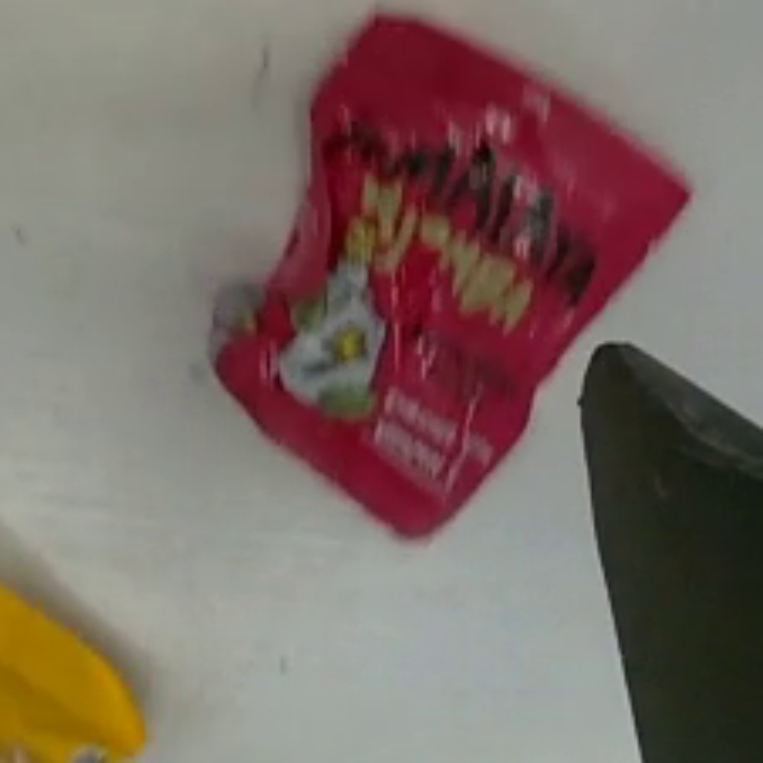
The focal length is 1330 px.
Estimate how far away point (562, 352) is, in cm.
30.7
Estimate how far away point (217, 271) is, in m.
0.30
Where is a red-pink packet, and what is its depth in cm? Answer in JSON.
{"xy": [477, 211], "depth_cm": 29.1}
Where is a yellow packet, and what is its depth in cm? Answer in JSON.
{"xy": [5, 717], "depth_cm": 28.8}
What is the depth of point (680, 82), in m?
0.30
